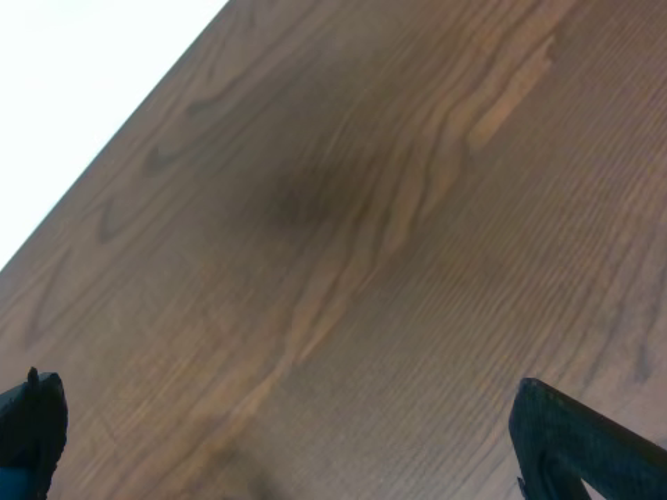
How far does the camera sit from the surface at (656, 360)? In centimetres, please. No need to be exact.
about 31 centimetres
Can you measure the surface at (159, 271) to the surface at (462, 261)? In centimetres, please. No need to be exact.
about 28 centimetres
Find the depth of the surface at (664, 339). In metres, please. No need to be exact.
about 0.31 metres
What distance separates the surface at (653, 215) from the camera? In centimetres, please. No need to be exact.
about 33 centimetres
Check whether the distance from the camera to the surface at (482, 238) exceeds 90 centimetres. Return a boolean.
false
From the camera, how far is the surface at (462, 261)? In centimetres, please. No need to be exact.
about 36 centimetres
